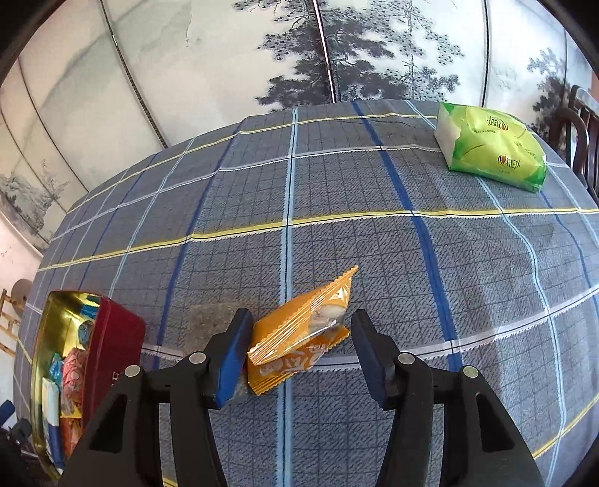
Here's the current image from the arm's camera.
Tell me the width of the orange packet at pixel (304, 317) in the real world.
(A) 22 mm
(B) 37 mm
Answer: A
